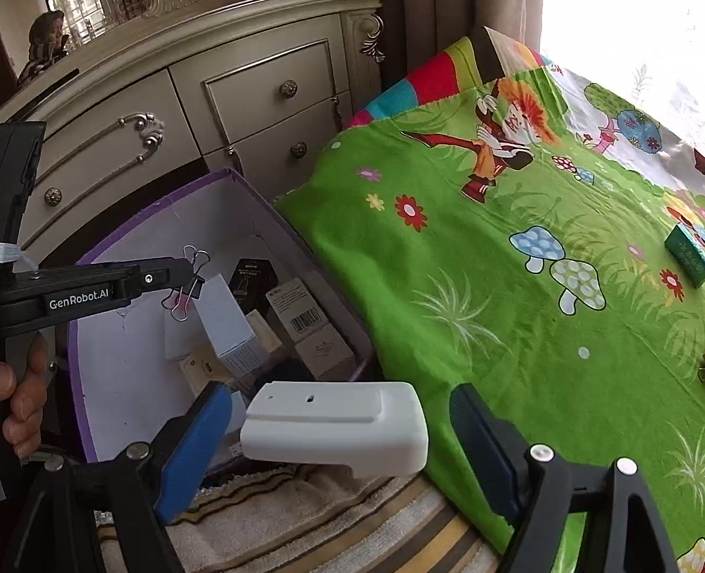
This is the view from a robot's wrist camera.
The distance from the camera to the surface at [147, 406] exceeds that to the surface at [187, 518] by 7 inches.
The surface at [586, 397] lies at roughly 7 inches from the camera.
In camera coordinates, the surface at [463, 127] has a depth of 14 inches.
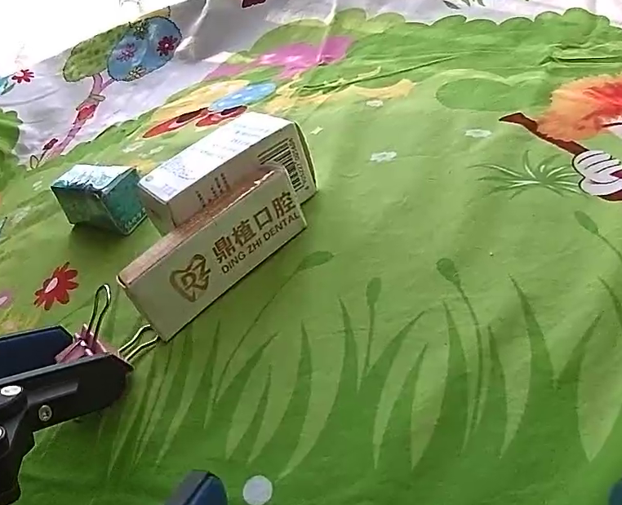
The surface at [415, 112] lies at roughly 11 inches from the camera.
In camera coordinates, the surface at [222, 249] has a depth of 8 inches.
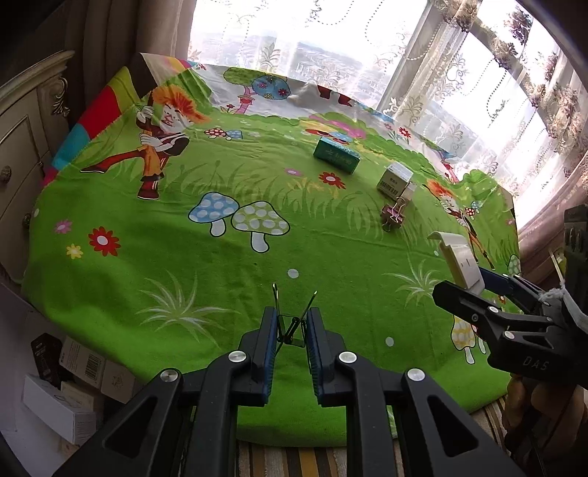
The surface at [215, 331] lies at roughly 6 inches from the camera.
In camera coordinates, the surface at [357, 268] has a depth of 9 inches.
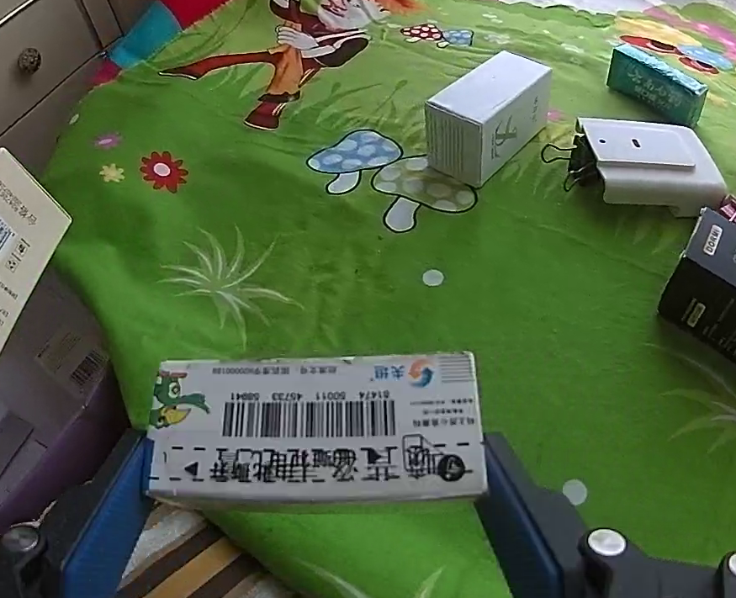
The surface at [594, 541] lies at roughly 3 inches from the camera.
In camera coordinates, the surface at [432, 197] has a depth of 11 inches.
